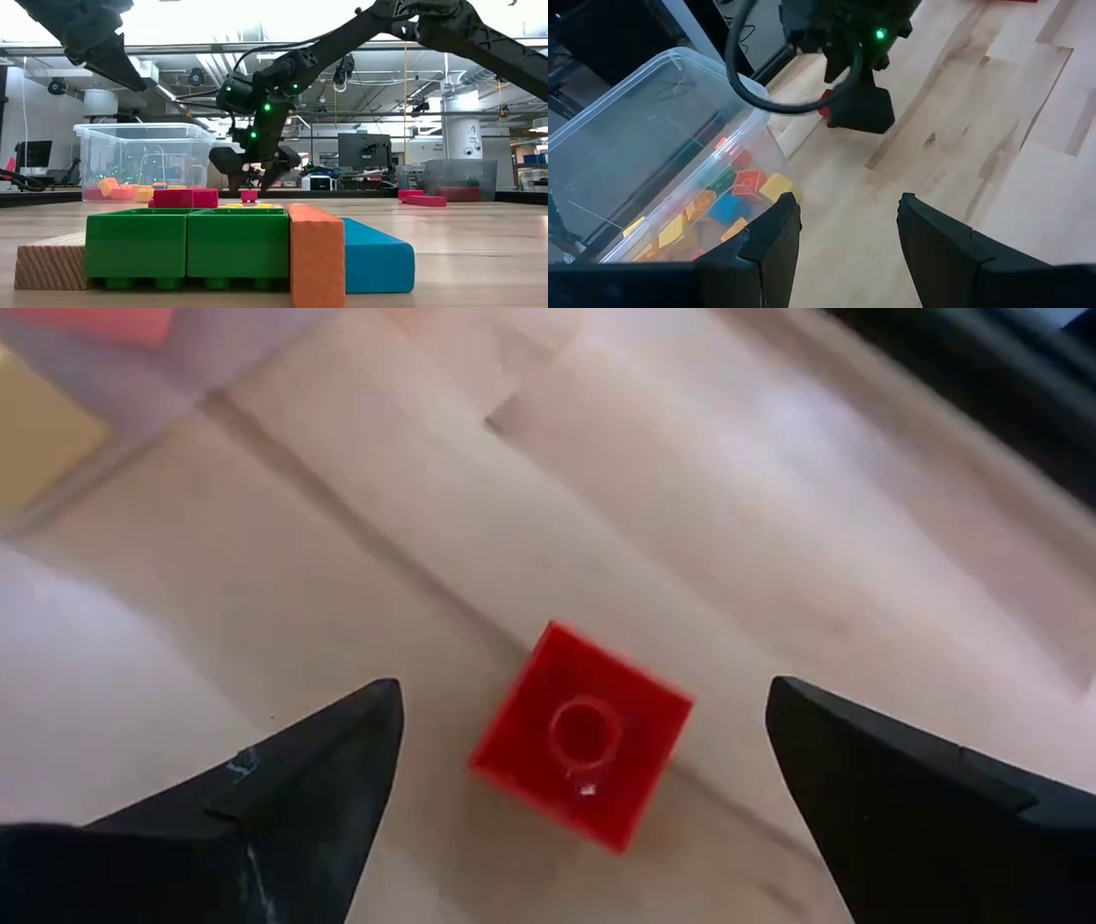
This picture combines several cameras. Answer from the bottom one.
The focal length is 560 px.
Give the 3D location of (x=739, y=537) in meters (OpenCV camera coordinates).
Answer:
(0.050, -0.019, 0.143)

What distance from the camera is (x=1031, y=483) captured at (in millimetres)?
157

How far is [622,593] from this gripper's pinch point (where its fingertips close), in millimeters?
37

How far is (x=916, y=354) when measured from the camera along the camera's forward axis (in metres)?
0.158

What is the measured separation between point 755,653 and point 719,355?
0.085m

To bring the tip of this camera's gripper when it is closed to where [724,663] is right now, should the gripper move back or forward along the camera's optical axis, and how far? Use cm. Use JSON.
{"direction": "forward", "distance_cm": 2.6}

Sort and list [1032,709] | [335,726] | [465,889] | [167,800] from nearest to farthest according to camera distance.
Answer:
[167,800] → [335,726] → [465,889] → [1032,709]

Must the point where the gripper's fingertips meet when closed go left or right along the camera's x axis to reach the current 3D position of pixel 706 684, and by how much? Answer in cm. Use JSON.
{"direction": "right", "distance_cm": 2.8}

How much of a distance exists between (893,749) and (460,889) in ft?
0.284

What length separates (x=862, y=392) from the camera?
0.159 meters

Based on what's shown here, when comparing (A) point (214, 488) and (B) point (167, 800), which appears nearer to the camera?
(B) point (167, 800)

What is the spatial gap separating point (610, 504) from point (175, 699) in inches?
4.31

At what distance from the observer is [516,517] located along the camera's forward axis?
0.138m

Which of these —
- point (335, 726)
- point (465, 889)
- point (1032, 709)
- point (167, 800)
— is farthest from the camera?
point (1032, 709)

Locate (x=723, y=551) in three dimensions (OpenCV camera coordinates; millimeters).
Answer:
(45, -15, 142)

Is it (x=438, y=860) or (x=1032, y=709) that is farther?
(x=1032, y=709)

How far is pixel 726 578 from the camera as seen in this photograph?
5.53 inches

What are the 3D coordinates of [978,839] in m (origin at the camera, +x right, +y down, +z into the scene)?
(0.049, 0.026, 0.063)

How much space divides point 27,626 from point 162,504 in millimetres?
38

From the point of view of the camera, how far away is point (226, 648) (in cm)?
12.3

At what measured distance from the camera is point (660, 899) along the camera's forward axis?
12.0cm

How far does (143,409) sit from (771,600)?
6.36 inches

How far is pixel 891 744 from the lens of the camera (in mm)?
76

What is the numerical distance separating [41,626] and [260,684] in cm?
4.8

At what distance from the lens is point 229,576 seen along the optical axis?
127mm

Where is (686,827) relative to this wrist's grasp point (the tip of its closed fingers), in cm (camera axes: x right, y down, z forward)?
(2.1, 3.0, 1.5)

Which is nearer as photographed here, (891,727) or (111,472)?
(891,727)
